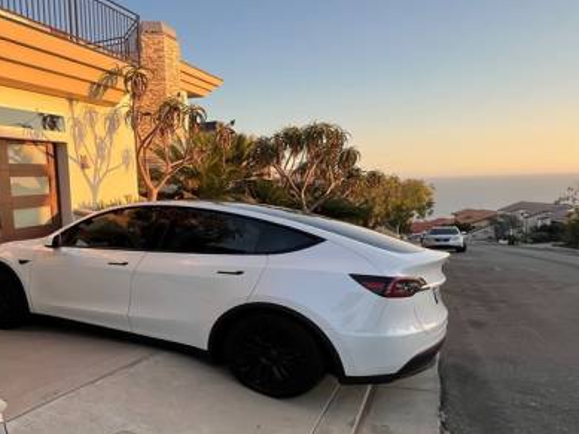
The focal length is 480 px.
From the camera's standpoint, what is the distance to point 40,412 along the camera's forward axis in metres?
2.84

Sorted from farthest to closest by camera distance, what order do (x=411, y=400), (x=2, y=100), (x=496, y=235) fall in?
(x=496, y=235), (x=2, y=100), (x=411, y=400)

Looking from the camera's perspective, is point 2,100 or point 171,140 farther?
point 171,140

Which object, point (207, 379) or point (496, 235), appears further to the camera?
point (496, 235)

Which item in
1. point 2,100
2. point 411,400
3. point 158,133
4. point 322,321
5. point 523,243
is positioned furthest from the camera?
point 523,243

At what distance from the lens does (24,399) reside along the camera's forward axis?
9.79 feet

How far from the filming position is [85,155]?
915cm

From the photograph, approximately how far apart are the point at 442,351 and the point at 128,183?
300 inches

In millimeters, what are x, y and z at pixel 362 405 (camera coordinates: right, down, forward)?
(509, 1486, 3968)

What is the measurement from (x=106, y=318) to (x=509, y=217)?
86.2 m

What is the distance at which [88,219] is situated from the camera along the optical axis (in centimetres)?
435

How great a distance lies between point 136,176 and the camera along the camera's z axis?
1091 cm

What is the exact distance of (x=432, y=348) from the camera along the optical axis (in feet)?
12.6

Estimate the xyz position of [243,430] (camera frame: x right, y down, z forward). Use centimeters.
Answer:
(-34, 143, 317)

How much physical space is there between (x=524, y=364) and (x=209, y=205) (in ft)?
11.9

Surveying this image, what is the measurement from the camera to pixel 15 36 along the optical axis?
6612 mm

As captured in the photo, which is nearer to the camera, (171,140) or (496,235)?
(171,140)

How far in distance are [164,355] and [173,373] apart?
1.13 feet

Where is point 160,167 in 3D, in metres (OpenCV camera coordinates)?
(-3.45, -1.30, 11.94)

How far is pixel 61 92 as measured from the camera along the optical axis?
8195 mm

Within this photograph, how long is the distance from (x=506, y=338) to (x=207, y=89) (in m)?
15.8

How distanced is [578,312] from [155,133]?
323 inches

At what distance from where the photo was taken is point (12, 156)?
7.45m
